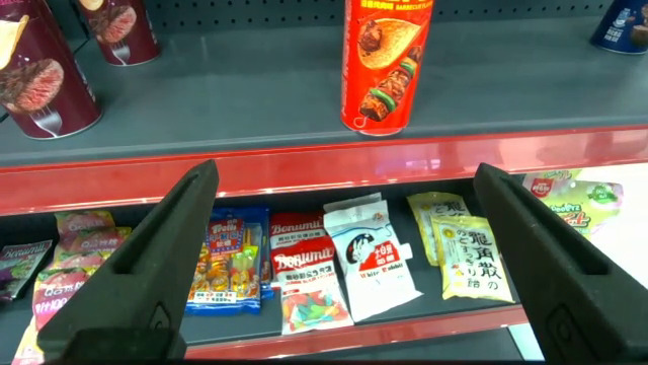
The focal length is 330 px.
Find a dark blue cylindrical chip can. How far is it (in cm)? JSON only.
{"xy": [620, 35], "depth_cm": 43.3}
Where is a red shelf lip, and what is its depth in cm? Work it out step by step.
Position in the image: (106, 183)
Endpoints: (321, 145), (325, 189)
Size in pixels = sqrt((325 - 321)**2 + (189 - 145)**2) = 44 px
Actual size ~ 4.0 cm
Distance from the camera = focal length * actual size / size in pixels = 330 * 4.0 / 44 = 30.0 cm
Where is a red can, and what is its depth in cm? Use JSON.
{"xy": [48, 100], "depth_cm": 28.4}
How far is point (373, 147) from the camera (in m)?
0.29
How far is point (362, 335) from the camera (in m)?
0.60
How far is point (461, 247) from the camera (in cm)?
67.9
